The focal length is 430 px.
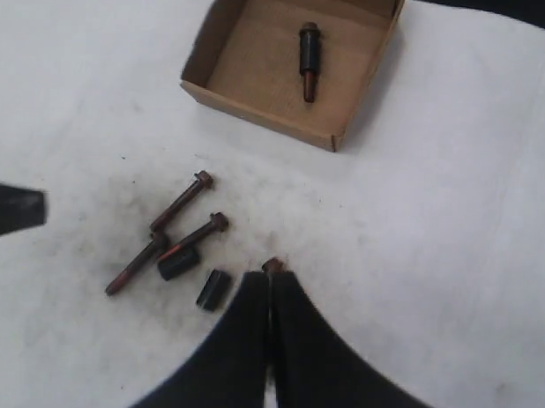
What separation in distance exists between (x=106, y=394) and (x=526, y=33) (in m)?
0.49

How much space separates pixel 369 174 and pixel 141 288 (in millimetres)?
230

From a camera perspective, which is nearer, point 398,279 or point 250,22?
point 398,279

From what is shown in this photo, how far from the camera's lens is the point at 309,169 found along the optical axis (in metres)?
0.40

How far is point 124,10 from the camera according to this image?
467 mm

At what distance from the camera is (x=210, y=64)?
423mm

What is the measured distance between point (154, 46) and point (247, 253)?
24.1 centimetres

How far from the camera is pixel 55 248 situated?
0.42 metres

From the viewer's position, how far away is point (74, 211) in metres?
0.43

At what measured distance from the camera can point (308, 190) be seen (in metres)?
0.39

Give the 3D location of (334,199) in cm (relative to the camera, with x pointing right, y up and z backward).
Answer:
(5.5, 0.4, -38.6)

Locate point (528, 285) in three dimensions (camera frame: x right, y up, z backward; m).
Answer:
(0.199, -0.063, -0.345)

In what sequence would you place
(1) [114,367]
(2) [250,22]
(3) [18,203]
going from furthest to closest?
(2) [250,22] → (1) [114,367] → (3) [18,203]

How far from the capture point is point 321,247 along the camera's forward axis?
0.38 meters

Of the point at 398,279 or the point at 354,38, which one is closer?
the point at 398,279

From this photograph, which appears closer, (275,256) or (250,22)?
(275,256)

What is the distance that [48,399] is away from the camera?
39.3 cm

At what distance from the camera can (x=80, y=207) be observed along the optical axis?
42.9 cm

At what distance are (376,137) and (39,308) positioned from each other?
35.0cm

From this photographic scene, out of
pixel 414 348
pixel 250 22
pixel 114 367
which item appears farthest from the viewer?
pixel 250 22

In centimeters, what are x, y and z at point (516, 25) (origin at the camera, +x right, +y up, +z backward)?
(21.9, 16.0, -38.8)

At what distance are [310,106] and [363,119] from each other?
51 mm

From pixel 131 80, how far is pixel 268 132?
159mm
